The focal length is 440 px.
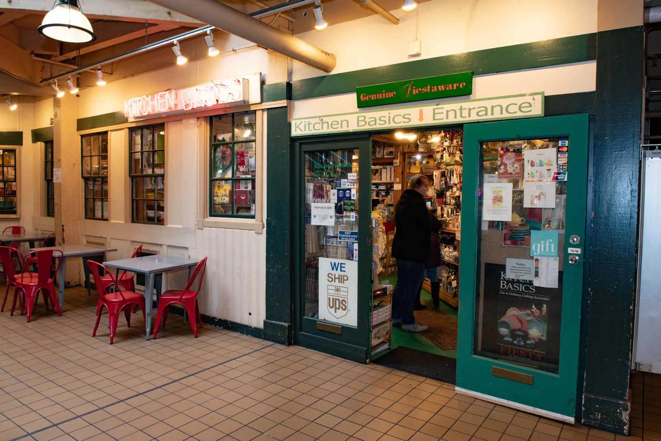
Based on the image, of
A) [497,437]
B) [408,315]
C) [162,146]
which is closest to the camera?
[497,437]

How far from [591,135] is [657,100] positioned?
14.6 feet

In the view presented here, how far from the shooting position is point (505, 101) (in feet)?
12.1

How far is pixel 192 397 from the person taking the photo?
3867 mm

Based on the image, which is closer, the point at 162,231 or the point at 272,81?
the point at 272,81

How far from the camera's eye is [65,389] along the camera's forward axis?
399cm

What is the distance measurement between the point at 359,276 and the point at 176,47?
10.8 ft

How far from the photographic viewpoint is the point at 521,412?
362cm

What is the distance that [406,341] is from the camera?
530cm

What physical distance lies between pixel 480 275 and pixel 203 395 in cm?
267

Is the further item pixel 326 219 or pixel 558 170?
pixel 326 219

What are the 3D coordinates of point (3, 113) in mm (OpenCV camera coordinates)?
(-7095, -2323, 9633)

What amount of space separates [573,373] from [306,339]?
2736 millimetres

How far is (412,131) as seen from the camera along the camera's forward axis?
4352 millimetres

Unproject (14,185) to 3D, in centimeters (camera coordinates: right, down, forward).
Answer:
(-698, -78, 981)

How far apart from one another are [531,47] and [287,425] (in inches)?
141

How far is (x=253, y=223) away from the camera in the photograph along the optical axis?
5.45m

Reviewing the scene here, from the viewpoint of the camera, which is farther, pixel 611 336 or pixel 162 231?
pixel 162 231

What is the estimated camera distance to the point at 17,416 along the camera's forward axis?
3.49 m

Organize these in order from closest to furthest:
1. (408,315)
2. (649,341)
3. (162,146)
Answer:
(649,341), (408,315), (162,146)

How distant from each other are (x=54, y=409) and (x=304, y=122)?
140 inches

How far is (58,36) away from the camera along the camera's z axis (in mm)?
3734

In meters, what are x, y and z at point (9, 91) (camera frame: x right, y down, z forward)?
(-5.82, -2.33, 8.04)
